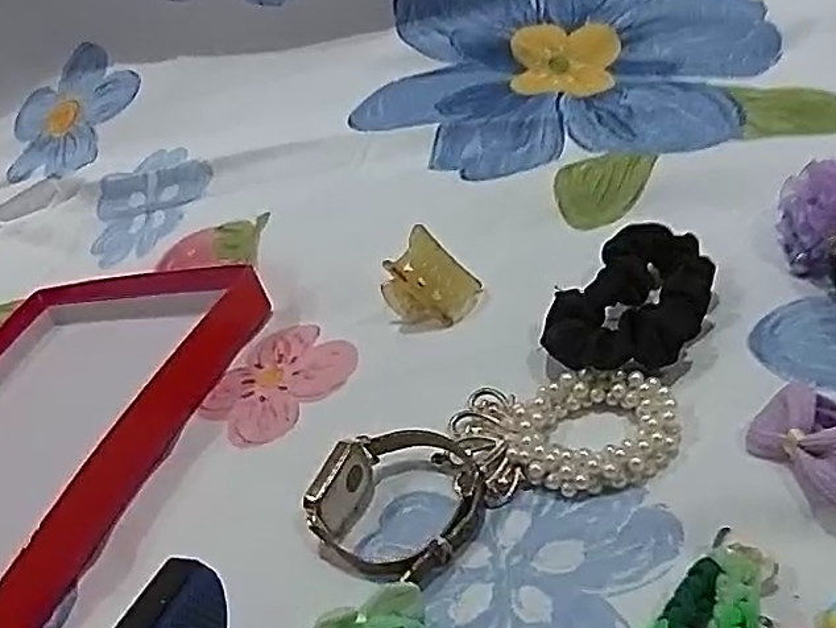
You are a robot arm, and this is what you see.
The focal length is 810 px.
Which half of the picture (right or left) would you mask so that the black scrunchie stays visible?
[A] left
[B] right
[A] left
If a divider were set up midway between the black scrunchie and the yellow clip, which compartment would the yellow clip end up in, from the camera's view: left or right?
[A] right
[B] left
[B] left
